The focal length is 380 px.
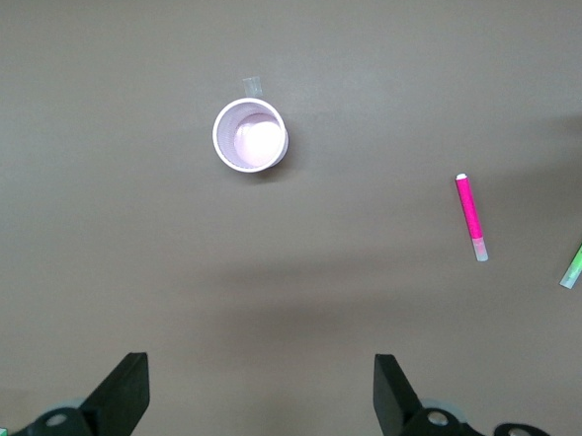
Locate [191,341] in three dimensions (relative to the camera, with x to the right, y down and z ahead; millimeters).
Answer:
(-160, 198, 608)

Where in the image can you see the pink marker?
[470,217]

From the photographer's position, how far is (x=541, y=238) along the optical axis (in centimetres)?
56.0

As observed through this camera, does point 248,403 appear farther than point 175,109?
Yes

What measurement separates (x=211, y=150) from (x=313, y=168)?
15.3 centimetres

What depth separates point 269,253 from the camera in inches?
22.97

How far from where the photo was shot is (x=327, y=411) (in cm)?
61.3

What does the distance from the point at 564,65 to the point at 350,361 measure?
52.5 cm

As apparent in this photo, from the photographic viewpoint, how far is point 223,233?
0.583 meters

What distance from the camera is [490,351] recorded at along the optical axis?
0.586m

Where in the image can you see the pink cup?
(251, 136)

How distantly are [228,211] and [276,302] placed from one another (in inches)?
6.22

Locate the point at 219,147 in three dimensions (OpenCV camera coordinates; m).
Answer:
(-0.088, -0.088, 0.475)

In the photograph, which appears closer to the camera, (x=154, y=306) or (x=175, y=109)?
(x=175, y=109)

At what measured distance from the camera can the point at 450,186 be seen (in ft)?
1.827

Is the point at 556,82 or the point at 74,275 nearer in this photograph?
the point at 556,82

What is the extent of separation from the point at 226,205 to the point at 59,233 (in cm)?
27.2

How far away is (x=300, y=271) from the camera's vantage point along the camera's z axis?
0.585m

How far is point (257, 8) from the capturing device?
0.537 m
